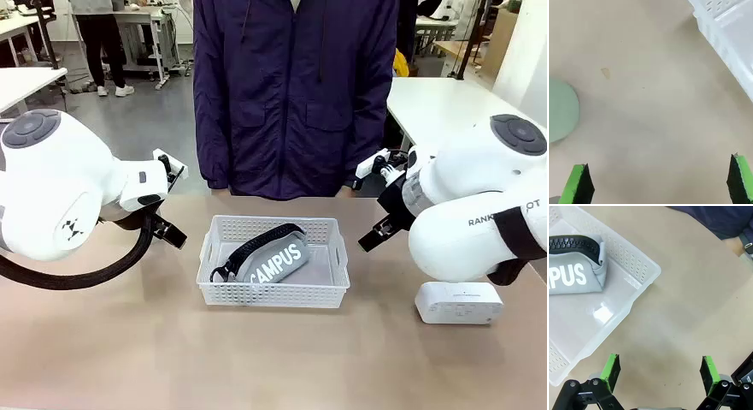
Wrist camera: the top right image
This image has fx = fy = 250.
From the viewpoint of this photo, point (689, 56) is 247 mm away.
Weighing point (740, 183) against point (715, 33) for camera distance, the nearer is point (740, 183).
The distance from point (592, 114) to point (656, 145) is 73 mm.
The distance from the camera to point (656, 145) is 244 mm.
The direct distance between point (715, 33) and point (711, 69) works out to 68 mm.
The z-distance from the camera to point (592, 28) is 266 mm.
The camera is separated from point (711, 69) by 242 mm.
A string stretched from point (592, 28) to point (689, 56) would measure 111 mm.
